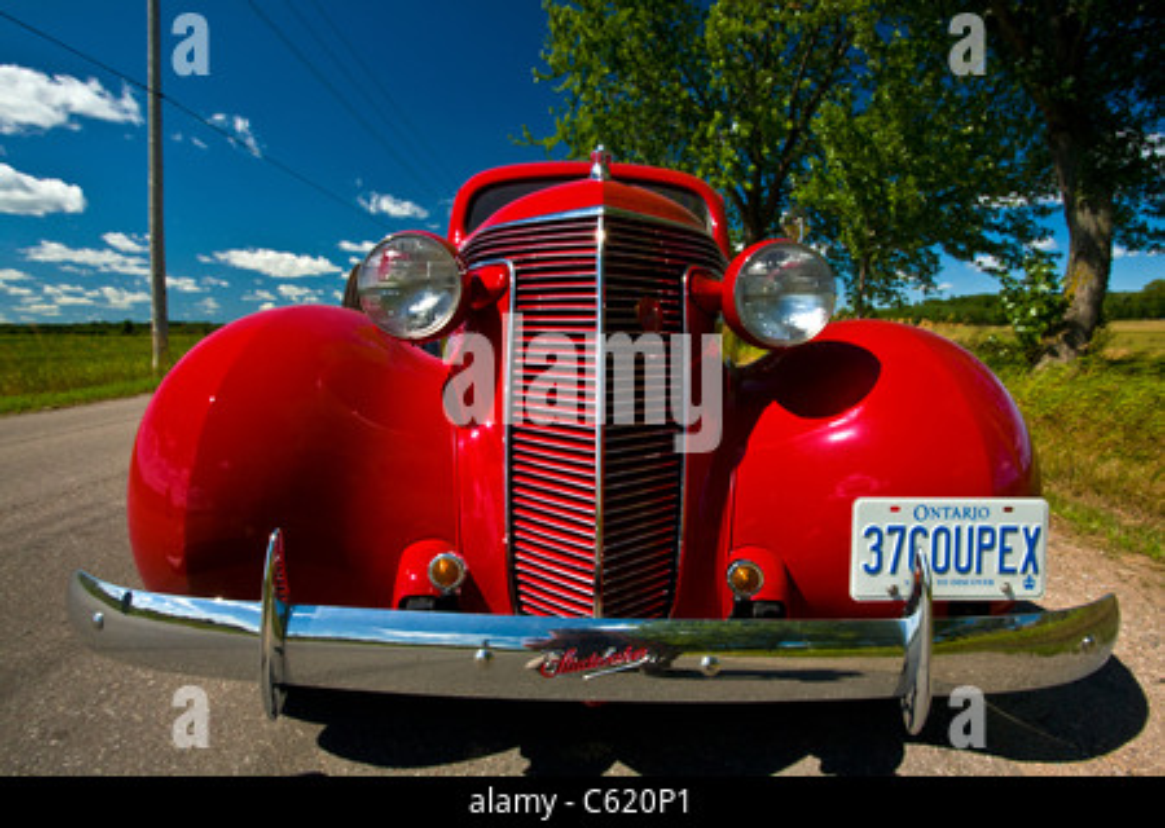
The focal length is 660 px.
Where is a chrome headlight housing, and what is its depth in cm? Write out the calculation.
Position in the image: (412, 285)
Opposite edges: (371, 252), (459, 322)
Span in the image = sqrt((459 - 371)^2 + (322 - 252)^2) = 112 px
Real span ≈ 20.4 cm
Distance = focal length * real span / span in the image = 660 * 20.4 / 112 = 120.2 cm
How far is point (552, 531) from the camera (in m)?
1.19
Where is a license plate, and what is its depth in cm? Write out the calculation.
Position in the image: (948, 547)
Opposite edges: (853, 547), (1047, 547)
Span in the image = 1047 - 853 = 194 px
Real span ≈ 32.9 cm
Distance = focal length * real span / span in the image = 660 * 32.9 / 194 = 111.9 cm
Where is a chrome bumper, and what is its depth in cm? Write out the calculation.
Position in the image: (591, 650)
Opposite edges: (78, 627), (1104, 658)
Span in the image = sqrt((1104 - 78)^2 + (658 - 627)^2) = 1026 px
Real span ≈ 152.8 cm
Distance = focal length * real span / span in the image = 660 * 152.8 / 1026 = 98.3 cm
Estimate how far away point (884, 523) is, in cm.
113.8
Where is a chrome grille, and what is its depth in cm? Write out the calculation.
Position in the image: (591, 456)
Opposite edges: (591, 218), (591, 611)
Span in the image = 611 - 218 = 393 px
Real span ≈ 71.1 cm
Distance = focal length * real span / span in the image = 660 * 71.1 / 393 = 119.4 cm
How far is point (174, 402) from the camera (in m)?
1.19
